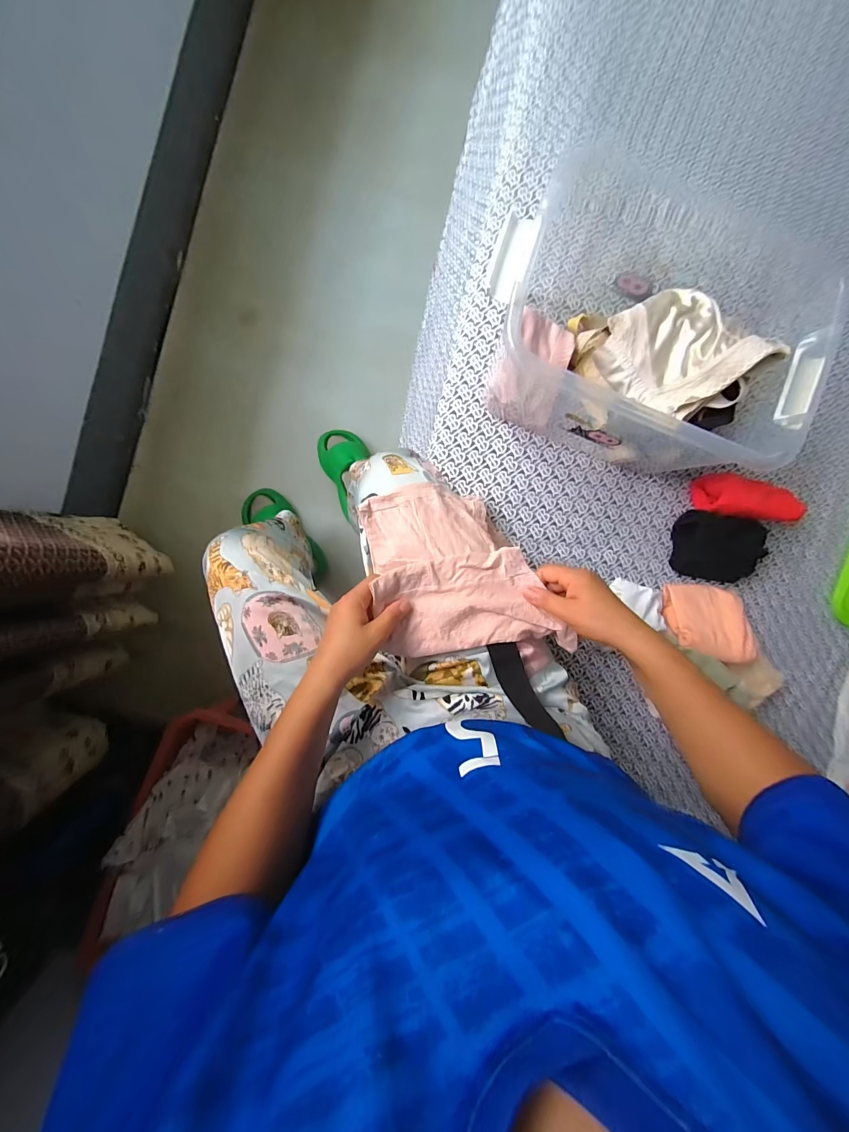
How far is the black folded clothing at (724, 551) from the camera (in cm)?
54.8
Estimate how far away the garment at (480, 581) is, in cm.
44.5
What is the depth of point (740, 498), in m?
0.503
